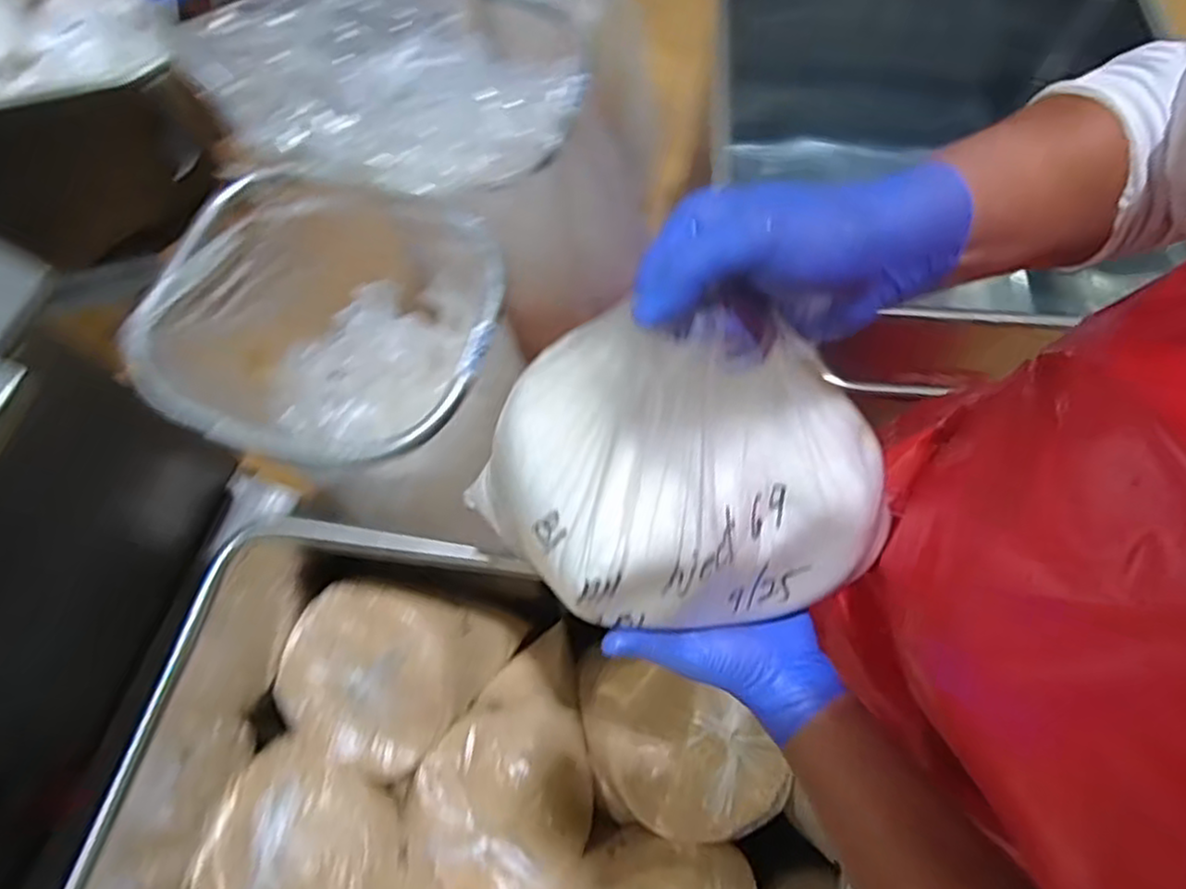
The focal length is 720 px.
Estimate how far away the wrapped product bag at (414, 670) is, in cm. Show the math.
Edge pixels: (436, 597), (329, 757)
Physical size: about 24.9 cm
Size in the image = sqrt((436 - 329)^2 + (757 - 597)^2) = 192 px
Distance from the camera = focal length * physical size / size in the image = 720 * 24.9 / 192 = 93.4 cm
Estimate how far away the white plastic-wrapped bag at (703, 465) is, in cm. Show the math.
Edge pixels: (467, 492), (886, 492)
Physical size: about 23.7 cm
Size in the image = 886 - 467 = 419 px
Distance from the camera = focal length * physical size / size in the image = 720 * 23.7 / 419 = 40.7 cm
